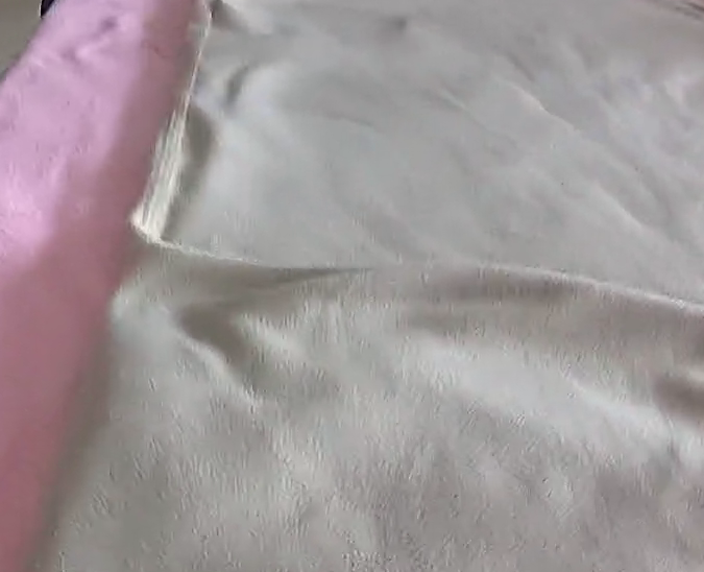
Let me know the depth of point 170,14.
0.408 m
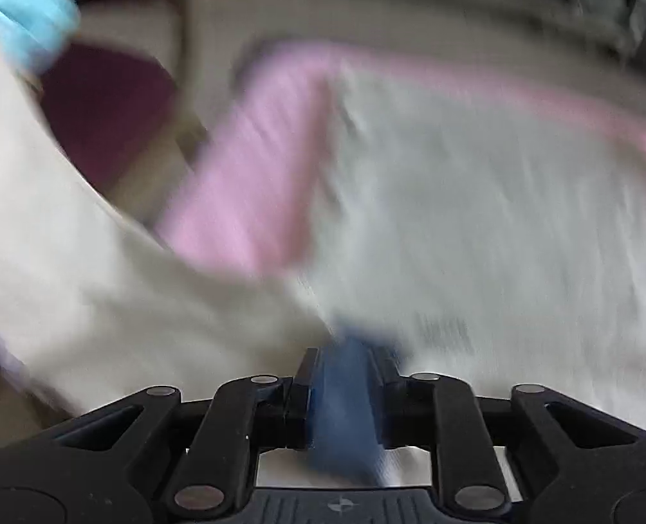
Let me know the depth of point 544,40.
1.981 m
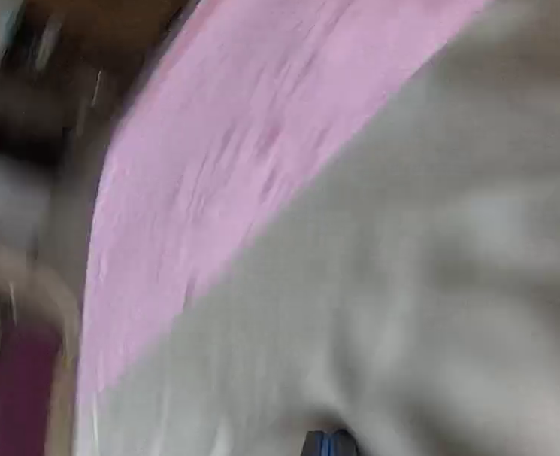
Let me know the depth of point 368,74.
0.204 m
